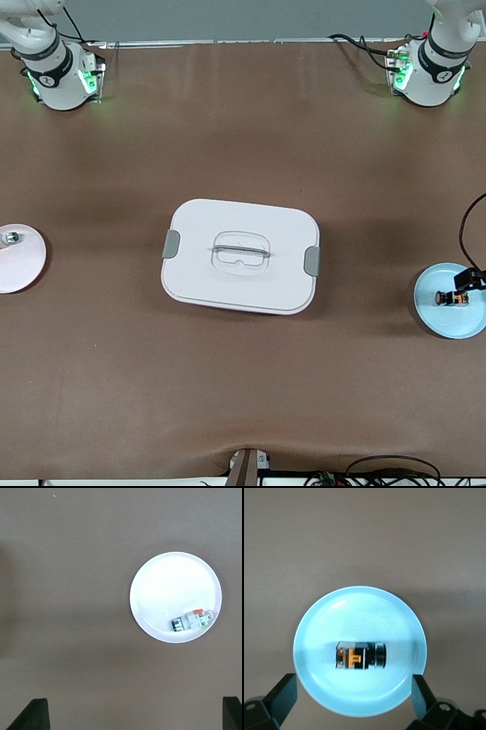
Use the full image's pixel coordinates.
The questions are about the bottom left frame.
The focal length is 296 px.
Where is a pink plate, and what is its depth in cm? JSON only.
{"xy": [165, 582], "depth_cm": 59.9}
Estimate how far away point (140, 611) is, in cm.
60.5
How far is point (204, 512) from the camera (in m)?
0.586
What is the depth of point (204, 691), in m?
0.630
